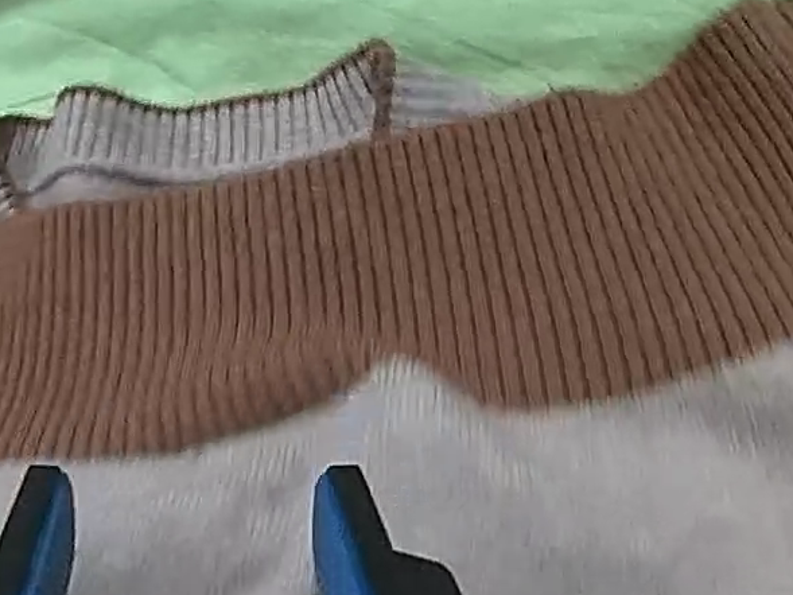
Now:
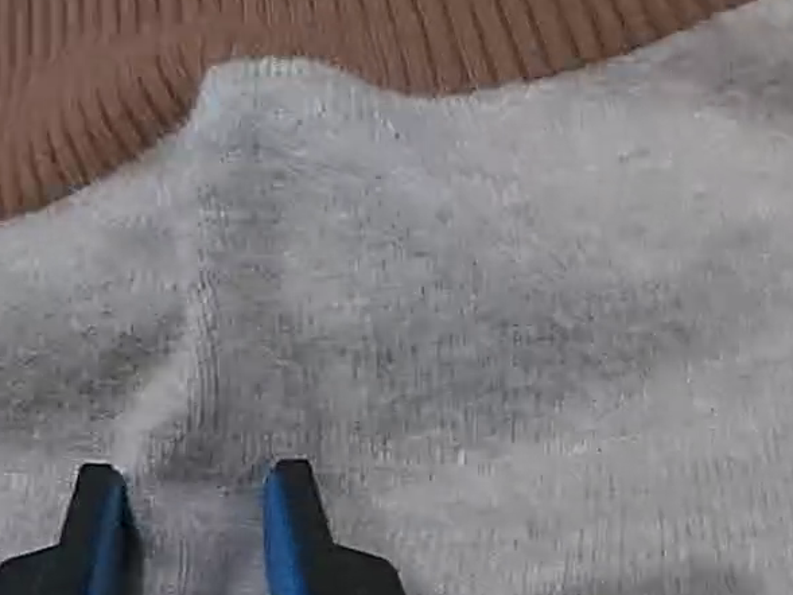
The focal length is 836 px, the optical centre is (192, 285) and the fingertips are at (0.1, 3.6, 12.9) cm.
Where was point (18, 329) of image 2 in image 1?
[154, 552]
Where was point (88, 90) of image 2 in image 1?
[218, 357]
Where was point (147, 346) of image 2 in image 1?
[258, 575]
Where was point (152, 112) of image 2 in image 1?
[274, 386]
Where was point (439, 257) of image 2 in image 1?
[494, 523]
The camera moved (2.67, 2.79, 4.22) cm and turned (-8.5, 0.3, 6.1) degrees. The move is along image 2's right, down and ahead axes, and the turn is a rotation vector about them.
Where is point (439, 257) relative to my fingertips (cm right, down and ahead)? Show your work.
In image 1: (494, 523)
Lens distortion: too large to triangulate
Depth by eye ≈ 11.3 cm
Right of the camera = (x - centre x) × depth / focal length = (439 - 192) × 11.3 / 836 = 3.3 cm
Down from the camera = (y - centre y) × depth / focal length = (257 - 285) × 11.3 / 836 = -0.4 cm
Offset = (right, down, depth) - fingertips = (3.3, -0.4, 11.3) - (0.1, 3.6, 12.9) = (3.2, -4.0, -1.6) cm
Between the fingers? no
